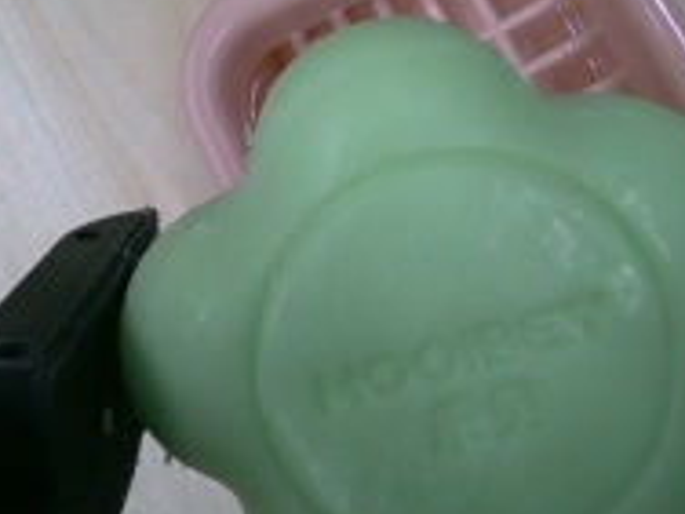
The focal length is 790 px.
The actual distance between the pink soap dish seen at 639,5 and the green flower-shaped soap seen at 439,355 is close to 9.7cm.
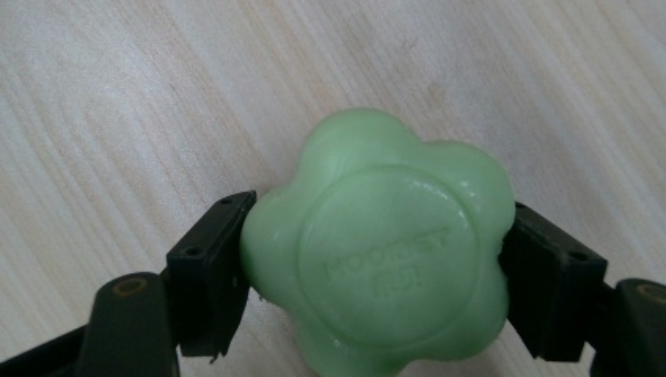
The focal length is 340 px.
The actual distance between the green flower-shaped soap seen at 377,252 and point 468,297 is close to 1.9cm.
